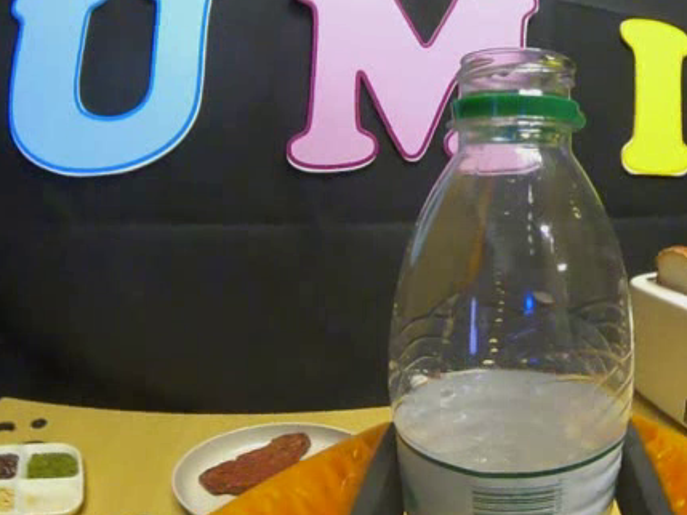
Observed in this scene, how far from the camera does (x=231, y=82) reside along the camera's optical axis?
0.625m

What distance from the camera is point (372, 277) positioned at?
26.74 inches

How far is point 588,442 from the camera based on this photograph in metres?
0.101

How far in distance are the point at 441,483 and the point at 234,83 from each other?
0.619 m

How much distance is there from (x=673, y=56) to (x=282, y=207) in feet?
2.310

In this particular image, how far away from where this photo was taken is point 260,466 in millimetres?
464

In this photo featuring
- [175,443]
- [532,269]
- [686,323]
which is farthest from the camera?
[175,443]

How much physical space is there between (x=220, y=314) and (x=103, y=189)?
9.24 inches

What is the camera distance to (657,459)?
103mm

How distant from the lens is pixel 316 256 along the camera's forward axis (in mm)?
667

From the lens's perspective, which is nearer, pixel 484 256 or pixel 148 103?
pixel 484 256

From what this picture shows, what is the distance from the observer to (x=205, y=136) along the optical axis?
63.0 cm

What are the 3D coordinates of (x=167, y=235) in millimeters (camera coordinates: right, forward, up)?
(-227, 643, 26)

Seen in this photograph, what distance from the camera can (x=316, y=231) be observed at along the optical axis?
0.663 meters

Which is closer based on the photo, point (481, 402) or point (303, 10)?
point (481, 402)

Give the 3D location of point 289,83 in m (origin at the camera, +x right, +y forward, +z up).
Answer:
(-0.080, 0.634, 0.245)

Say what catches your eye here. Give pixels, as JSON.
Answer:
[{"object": "green neck ring", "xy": [518, 109]}]
